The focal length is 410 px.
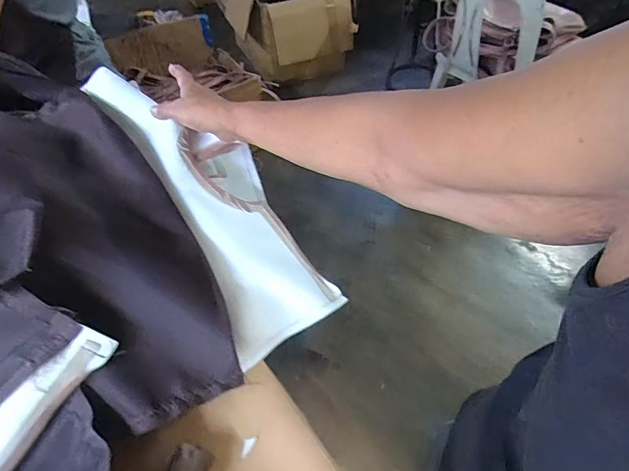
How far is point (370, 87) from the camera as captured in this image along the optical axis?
2263mm

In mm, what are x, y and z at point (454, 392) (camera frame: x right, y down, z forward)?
(392, 440, 1162)

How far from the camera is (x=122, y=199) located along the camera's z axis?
1.456 feet

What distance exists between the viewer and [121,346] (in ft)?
1.152

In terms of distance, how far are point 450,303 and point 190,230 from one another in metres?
1.076

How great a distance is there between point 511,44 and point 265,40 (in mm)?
1155

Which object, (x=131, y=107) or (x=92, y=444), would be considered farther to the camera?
(x=131, y=107)

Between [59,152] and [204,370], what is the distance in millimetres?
297

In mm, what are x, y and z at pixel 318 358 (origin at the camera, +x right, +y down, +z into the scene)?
(11, 356, 1198)

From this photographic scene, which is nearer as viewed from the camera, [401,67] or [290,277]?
[290,277]

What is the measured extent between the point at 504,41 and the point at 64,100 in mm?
1285

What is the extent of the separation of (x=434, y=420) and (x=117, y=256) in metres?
0.989

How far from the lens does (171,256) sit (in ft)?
1.366

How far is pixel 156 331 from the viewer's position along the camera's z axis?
36.5 centimetres

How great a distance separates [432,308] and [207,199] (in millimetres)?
1021

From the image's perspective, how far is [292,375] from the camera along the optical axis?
1.140 m

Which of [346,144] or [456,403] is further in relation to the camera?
[456,403]

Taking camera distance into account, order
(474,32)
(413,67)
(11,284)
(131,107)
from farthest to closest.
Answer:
(413,67), (474,32), (131,107), (11,284)

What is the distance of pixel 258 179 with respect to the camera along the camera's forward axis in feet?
1.803

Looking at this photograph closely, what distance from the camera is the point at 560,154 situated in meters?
0.204

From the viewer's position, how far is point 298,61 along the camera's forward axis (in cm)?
207.0

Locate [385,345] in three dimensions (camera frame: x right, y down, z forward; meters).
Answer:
(0.215, 0.333, 1.256)

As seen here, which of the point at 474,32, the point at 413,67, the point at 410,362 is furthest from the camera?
the point at 413,67
